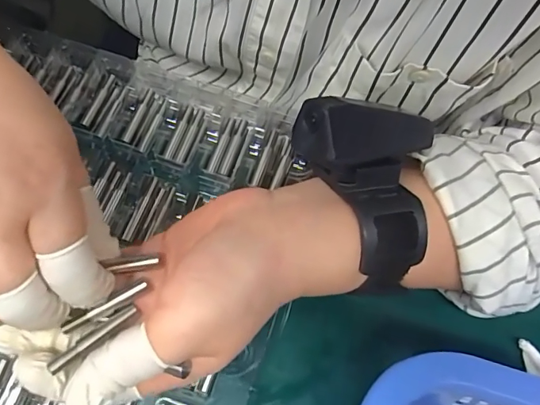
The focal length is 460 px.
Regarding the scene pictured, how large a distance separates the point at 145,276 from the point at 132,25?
22.3 centimetres

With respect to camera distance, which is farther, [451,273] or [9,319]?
[451,273]

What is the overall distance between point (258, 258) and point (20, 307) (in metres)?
0.093

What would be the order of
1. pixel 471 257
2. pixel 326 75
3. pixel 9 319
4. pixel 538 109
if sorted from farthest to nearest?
pixel 326 75 > pixel 538 109 > pixel 471 257 > pixel 9 319

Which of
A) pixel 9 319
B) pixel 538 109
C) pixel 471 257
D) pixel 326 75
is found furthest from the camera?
pixel 326 75

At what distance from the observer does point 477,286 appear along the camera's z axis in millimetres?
222

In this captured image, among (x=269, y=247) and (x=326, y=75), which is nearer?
(x=269, y=247)

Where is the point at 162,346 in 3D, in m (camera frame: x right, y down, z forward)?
(-0.041, 0.055, 0.174)

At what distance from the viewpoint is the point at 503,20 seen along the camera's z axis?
0.220 meters

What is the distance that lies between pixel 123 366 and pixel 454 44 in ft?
0.728

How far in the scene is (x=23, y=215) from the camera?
0.558 ft

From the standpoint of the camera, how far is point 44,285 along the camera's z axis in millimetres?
178

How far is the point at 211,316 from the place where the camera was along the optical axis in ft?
0.574

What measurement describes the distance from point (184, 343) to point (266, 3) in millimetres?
205

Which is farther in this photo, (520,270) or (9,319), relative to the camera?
(520,270)

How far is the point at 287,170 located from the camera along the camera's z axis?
0.290m

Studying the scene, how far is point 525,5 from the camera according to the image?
0.210 meters

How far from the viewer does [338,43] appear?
0.269 metres

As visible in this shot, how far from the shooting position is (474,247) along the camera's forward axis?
0.218 metres

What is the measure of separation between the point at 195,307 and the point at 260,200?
0.058m

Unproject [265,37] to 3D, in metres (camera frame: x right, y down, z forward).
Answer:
(-0.003, -0.108, 0.295)

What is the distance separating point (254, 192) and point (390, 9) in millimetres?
124

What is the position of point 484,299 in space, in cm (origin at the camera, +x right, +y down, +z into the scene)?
(10.5, 4.8, 22.7)
